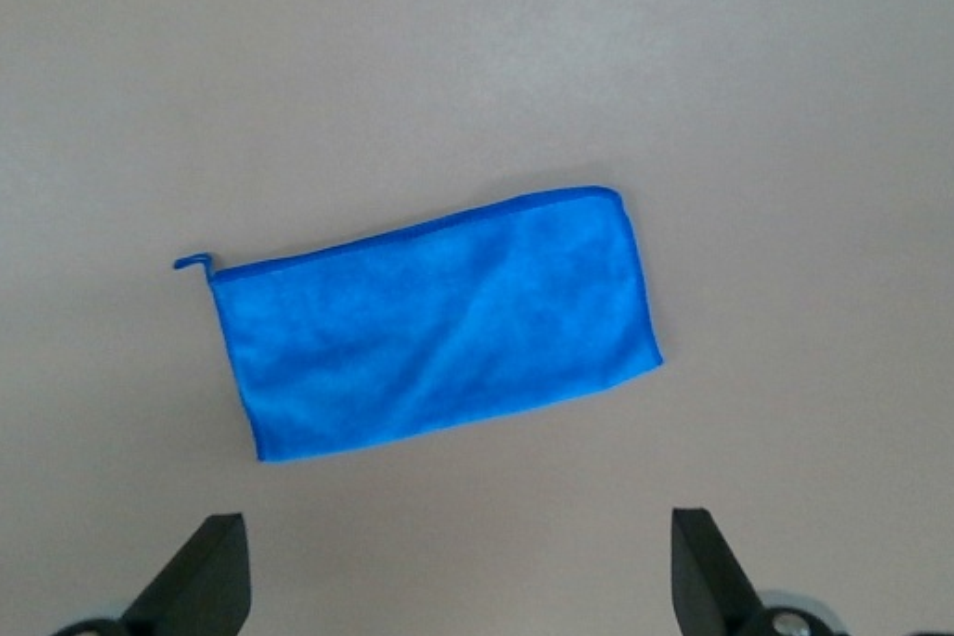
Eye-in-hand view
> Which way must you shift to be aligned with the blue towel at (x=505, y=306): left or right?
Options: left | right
right
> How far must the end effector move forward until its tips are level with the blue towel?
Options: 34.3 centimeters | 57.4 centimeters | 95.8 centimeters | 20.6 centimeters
34.3 centimeters
